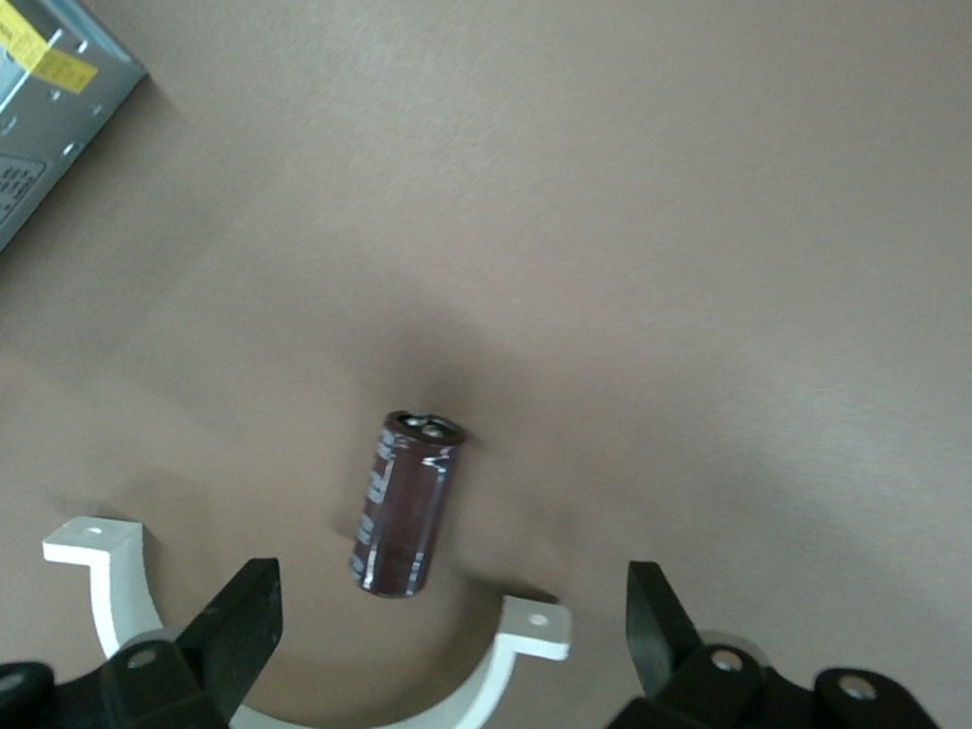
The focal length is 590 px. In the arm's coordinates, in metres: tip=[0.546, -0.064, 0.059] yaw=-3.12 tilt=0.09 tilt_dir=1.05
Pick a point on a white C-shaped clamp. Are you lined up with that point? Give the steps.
White C-shaped clamp: pixel (526, 638)
Where the gripper would land: (471, 503)
Offset right in the picture: about 0.020 m
Offset up in the picture: about -0.041 m
Picture right, in the arm's axes = (cos(yaw), sin(yaw)) = (cos(-3.12), sin(-3.12)) = (-1.000, -0.022)
Picture up, in the arm's axes = (-sin(yaw), cos(yaw)) = (0.022, -1.000)
Move = offset right * picture right + offset up * picture up = 0.020 * (-1.000, -0.022) + (-0.041) * (0.022, -1.000) = (-0.021, 0.041) m
Goal = tip + move = (0.546, -0.064) + (-0.021, 0.041) = (0.525, -0.023) m
Length of the move = sqrt((-0.021)^2 + 0.041^2) = 0.046 m
Lined up (within 0.02 m)? 0.046 >= 0.02, so no
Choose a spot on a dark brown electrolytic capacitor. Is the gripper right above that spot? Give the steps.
Dark brown electrolytic capacitor: pixel (406, 501)
Where the gripper would land: (471, 503)
Offset right in the picture: about -0.021 m
Offset up in the picture: about 0.011 m
Picture right, in the arm's axes = (cos(yaw), sin(yaw)) = (cos(-3.12), sin(-3.12)) = (-1.000, -0.022)
Picture up, in the arm's axes = (-sin(yaw), cos(yaw)) = (0.022, -1.000)
Move = offset right * picture right + offset up * picture up = -0.021 * (-1.000, -0.022) + 0.011 * (0.022, -1.000) = (0.021, -0.011) m
Goal = tip + move = (0.546, -0.064) + (0.021, -0.011) = (0.567, -0.075) m
Length of the move = sqrt(0.021^2 + (-0.011)^2) = 0.024 m
Lined up (within 0.02 m)? 0.024 >= 0.02, so no
